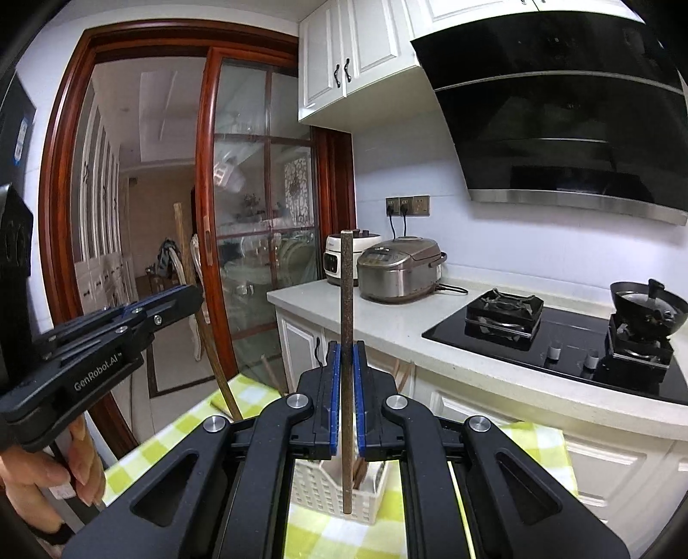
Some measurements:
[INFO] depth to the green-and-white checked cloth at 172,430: 43 centimeters
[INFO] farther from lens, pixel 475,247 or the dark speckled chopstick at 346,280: pixel 475,247
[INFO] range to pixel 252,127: 113 centimeters
